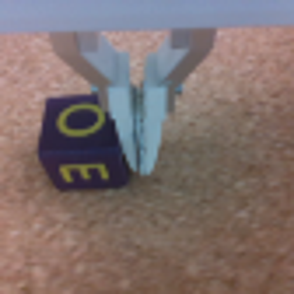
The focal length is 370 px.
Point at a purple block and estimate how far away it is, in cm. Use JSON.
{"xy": [78, 148], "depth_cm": 15.7}
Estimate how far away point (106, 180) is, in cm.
17.7
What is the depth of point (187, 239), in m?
0.170
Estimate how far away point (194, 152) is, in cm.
19.7
